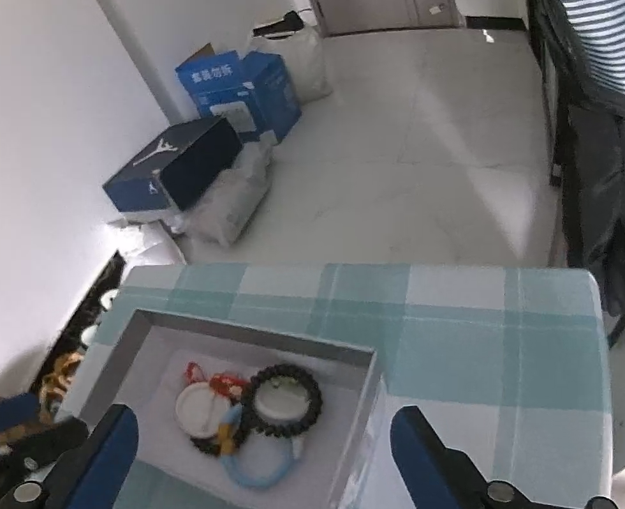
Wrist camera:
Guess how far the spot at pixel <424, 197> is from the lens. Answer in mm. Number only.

996

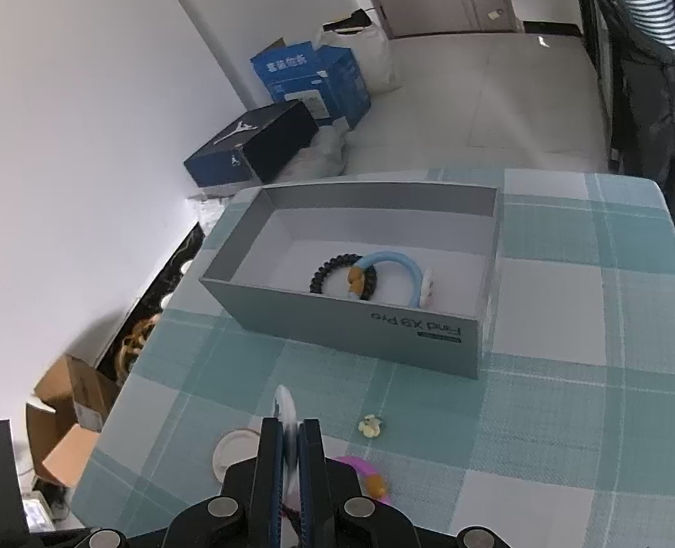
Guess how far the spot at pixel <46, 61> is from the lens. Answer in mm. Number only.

659

